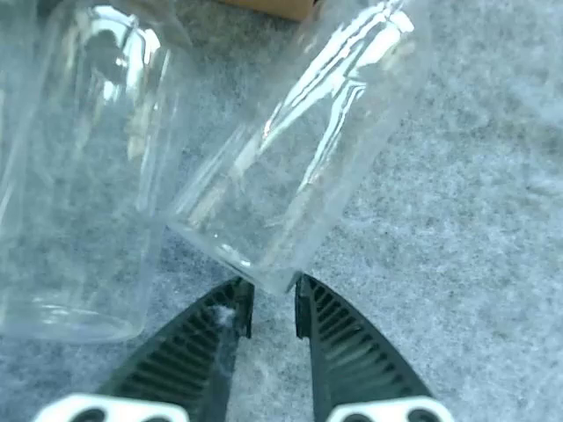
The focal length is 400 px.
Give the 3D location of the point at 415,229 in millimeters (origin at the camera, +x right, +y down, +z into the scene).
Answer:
(44, 6, 141)

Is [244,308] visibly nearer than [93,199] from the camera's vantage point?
Yes

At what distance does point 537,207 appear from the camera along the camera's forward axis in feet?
0.48

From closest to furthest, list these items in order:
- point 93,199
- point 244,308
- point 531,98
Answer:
point 244,308 → point 93,199 → point 531,98

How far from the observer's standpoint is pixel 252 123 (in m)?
0.14

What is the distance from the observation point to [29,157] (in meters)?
0.13

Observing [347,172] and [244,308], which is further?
[347,172]

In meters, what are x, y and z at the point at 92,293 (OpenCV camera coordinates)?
(-0.063, 0.026, 0.127)

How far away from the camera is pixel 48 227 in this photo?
12.7cm

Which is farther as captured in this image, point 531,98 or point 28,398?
point 531,98

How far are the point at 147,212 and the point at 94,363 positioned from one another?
1.97 inches

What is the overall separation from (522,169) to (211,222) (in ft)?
0.37

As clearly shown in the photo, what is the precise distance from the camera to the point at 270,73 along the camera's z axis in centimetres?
14.1

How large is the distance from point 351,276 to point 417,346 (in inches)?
1.30

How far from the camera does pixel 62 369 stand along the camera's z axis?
12.4 cm

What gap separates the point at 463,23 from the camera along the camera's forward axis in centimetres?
15.1

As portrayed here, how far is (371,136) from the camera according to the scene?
0.465 feet

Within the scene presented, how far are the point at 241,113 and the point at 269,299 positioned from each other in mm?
64

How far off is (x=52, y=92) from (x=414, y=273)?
13.7cm

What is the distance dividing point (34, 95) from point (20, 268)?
0.06 metres

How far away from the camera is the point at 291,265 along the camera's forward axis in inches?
5.28

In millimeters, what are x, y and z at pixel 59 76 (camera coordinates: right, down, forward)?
(-78, -45, 133)

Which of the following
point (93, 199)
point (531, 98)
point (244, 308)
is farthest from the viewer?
point (531, 98)
